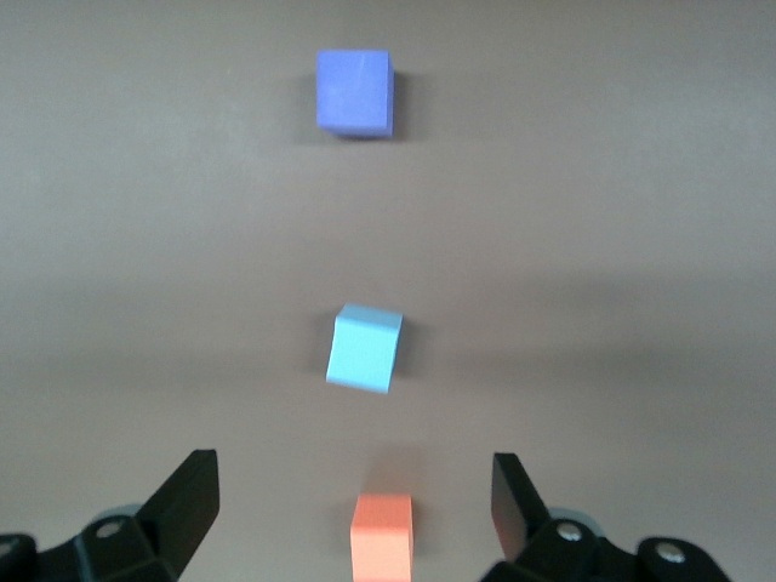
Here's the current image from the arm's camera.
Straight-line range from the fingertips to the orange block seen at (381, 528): 36.9 cm.
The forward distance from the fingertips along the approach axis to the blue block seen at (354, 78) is 25.6 cm.
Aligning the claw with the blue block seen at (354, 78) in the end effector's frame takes 1.7 cm left and 21.2 cm up.
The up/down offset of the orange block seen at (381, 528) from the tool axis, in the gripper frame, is 22.0 cm down.
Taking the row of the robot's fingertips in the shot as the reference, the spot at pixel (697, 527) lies below it.
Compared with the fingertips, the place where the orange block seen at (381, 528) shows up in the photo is lower.
